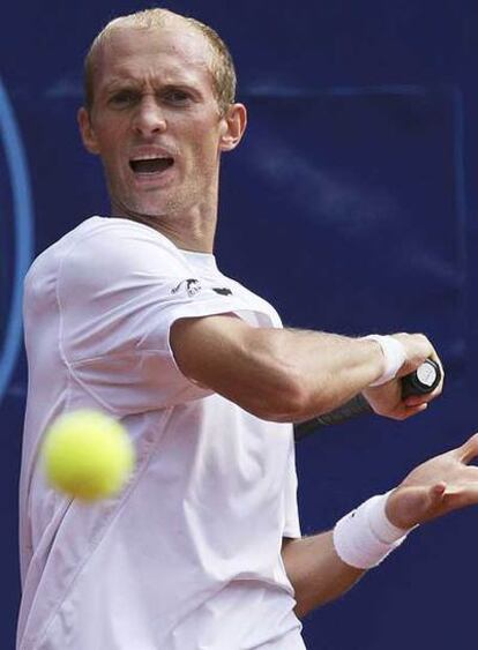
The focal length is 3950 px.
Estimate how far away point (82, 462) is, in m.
7.203
